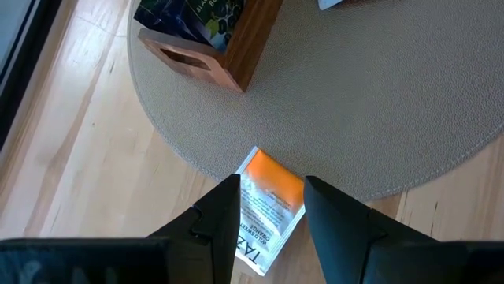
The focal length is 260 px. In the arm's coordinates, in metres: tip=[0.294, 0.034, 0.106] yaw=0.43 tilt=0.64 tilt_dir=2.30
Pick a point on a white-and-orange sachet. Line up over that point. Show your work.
White-and-orange sachet: pixel (266, 207)
Going straight down, the gripper lands at: (293, 199)
Gap right in the image: about -0.021 m
Gap up in the image: about -0.006 m
Image right, in the arm's axes = (cos(yaw), sin(yaw)) = (cos(0.43), sin(0.43)) = (0.909, 0.417)
Image up, in the arm's axes = (-sin(yaw), cos(yaw)) = (-0.417, 0.909)
Move = gap right * image right + gap up * image up = -0.021 * (0.909, 0.417) + (-0.006) * (-0.417, 0.909) = (-0.017, -0.014) m
Goal = tip + move = (0.294, 0.034) + (-0.017, -0.014) = (0.277, 0.020) m
Length of the move = sqrt((-0.017)^2 + (-0.014)^2) = 0.022 m
Lined up before the move (within 0.02 m)? 0.022 >= 0.02, so no
